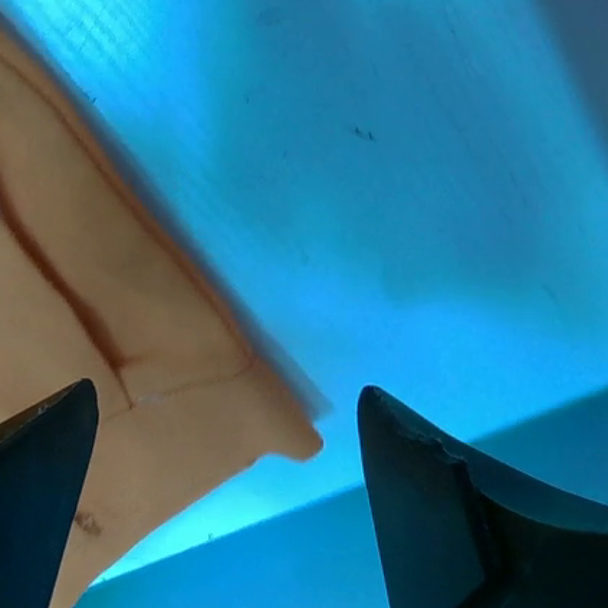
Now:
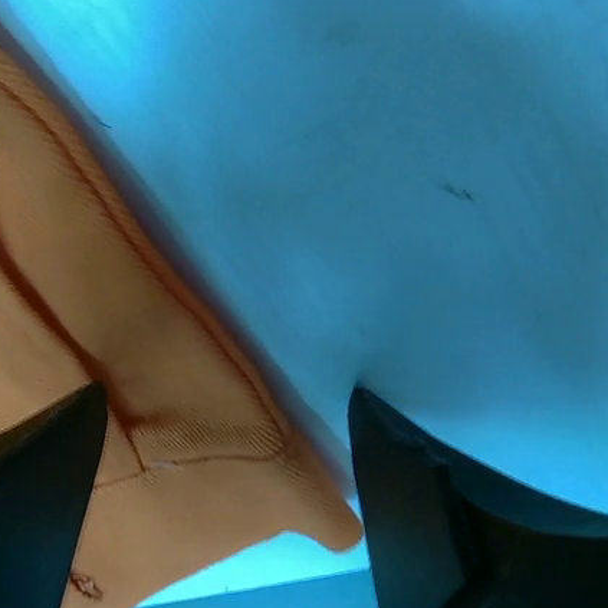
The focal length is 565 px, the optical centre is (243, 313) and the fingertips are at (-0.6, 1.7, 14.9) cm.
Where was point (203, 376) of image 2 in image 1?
[179, 310]
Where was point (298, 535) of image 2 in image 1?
[271, 456]
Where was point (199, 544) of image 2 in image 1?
[183, 476]
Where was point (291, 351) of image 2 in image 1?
[248, 282]
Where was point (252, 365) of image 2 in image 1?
[218, 298]
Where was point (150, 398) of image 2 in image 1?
[135, 339]
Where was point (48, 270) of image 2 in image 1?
[49, 227]
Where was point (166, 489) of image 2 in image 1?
[151, 420]
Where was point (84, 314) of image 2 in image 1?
[78, 263]
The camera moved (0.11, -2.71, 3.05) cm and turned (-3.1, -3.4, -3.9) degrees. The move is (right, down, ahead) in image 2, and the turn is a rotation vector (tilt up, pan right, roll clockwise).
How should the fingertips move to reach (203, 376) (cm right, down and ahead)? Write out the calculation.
In image 1: (179, 310)
Lens distortion: small
Without the rotation = (179, 310) rotated by (3.1, 3.4, 3.9) degrees = (214, 276)
Parallax in y = 276 - 376 = -100 px
Pixels from centre = 276 - 313 = -37 px
Depth = (focal length * move down - pixels from centre * move ahead) / parallax = (565 * (-2.71) - (-37) * 3.05) / (-100) = (-1531.15 - (-112.85)) / (-100) = -1418.3 / (-100) = 14.2 cm
Right of the camera = (x - centre x) * depth / focal length = (203 - 243) * 14.2 / 565 = -1.0 cm
Down from the camera = (y - centre y) * depth / focal length = (376 - 313) * 14.2 / 565 = 1.6 cm
Offset = (right, down, depth) - fingertips = (-1.0, 1.6, 14.2) - (-0.6, 1.7, 14.9) = (-0.4, -0.1, -0.7) cm
Between the fingers? yes
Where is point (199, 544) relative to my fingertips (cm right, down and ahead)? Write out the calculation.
In image 1: (183, 476)
Lens distortion: small
Without the rotation = (183, 476) rotated by (3.1, 3.4, 3.9) degrees = (208, 439)
Parallax in y = 439 - 544 = -105 px
Pixels from centre = 439 - 313 = 126 px
Depth = (focal length * move down - pixels from centre * move ahead) / parallax = (565 * (-2.71) - 126 * 3.05) / (-105) = (-1531.15 - 384.3) / (-105) = -1915.45 / (-105) = 18.2 cm
Right of the camera = (x - centre x) * depth / focal length = (199 - 243) * 18.2 / 565 = -1.4 cm
Down from the camera = (y - centre y) * depth / focal length = (544 - 313) * 18.2 / 565 = 7.4 cm
Offset = (right, down, depth) - fingertips = (-1.4, 7.4, 18.2) - (-0.6, 1.7, 14.9) = (-0.8, 5.7, 3.3) cm
Between the fingers? no
